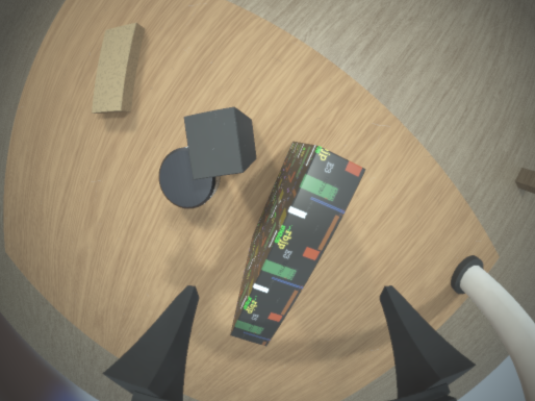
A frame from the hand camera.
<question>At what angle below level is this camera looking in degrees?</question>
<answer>~75 degrees</answer>
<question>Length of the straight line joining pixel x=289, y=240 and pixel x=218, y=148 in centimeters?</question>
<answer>~9.9cm</answer>
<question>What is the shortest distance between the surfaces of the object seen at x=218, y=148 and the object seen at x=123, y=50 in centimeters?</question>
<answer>~15.2cm</answer>
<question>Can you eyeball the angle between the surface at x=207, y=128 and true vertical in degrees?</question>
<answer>~90 degrees</answer>
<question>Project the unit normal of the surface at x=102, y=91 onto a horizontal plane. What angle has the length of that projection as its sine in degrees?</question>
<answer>~0 degrees</answer>
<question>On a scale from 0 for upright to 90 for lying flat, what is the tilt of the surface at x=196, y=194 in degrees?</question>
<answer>~90 degrees</answer>
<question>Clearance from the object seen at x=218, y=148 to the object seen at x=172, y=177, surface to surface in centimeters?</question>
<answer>~1.0cm</answer>
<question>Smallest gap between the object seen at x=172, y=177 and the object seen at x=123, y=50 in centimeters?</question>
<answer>~10.6cm</answer>
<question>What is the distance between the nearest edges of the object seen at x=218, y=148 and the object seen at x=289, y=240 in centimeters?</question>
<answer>~3.6cm</answer>
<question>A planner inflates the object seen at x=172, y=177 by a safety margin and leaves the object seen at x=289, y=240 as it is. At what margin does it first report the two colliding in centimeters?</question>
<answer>~7.2cm</answer>
